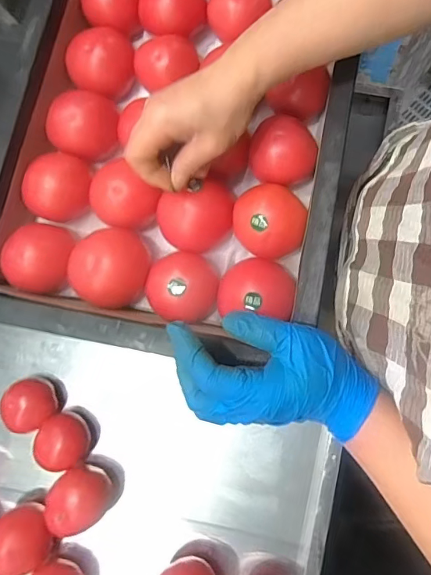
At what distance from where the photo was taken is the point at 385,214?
0.353 metres

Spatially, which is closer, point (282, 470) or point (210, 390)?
point (210, 390)

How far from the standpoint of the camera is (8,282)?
0.467m

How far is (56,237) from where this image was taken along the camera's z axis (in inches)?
18.28

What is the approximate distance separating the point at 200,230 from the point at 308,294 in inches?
4.71

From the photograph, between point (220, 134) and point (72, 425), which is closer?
point (220, 134)

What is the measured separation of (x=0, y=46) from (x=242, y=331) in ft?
2.435

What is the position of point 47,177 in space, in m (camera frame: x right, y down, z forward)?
(-0.162, -0.110, 0.445)

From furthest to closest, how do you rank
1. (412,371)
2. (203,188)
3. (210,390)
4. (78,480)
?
(78,480) → (203,188) → (210,390) → (412,371)

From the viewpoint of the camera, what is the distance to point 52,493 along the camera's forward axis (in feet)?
2.054

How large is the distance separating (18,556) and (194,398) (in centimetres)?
41.5

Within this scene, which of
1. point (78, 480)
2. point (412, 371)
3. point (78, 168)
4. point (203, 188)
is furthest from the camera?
point (78, 480)

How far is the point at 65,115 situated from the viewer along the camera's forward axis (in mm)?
447

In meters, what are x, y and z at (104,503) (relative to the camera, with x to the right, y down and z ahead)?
(-0.133, 0.262, 0.632)

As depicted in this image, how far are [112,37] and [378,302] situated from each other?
1.245 feet

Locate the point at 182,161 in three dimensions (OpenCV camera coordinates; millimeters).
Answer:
(-28, -109, 377)

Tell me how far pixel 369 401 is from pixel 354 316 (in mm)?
74

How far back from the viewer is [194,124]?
34.3 centimetres

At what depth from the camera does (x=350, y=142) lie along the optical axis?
3.207 feet

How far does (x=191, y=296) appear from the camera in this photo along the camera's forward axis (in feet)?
1.404

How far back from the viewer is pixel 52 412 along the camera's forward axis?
653 millimetres

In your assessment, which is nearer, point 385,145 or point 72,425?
point 385,145

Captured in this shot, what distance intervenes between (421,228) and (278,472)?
1.499 feet
